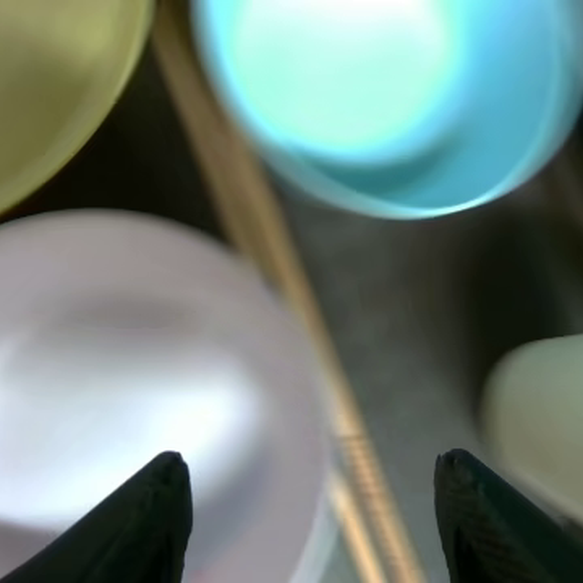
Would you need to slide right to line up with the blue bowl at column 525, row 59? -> yes
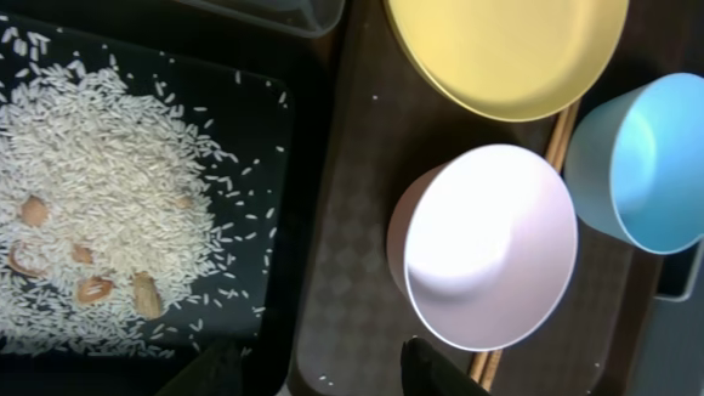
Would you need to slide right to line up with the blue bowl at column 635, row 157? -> yes
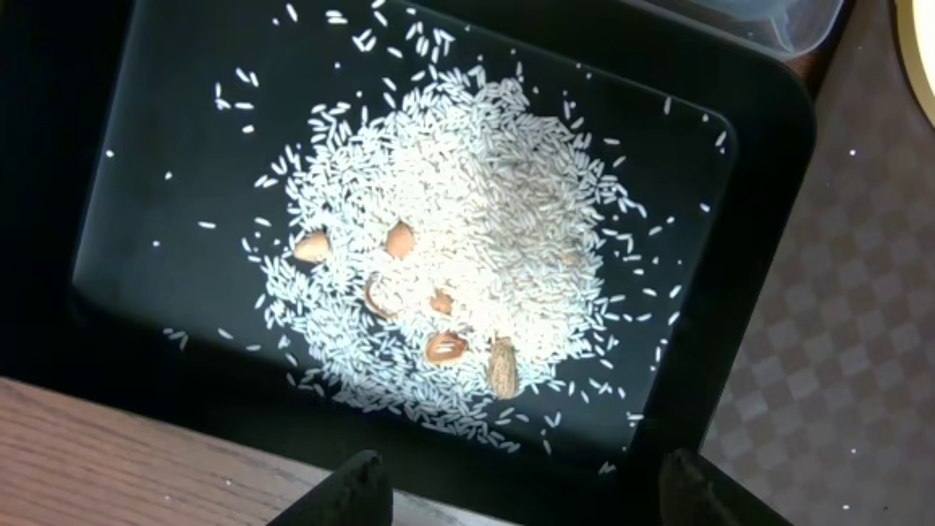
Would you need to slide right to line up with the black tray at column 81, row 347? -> no
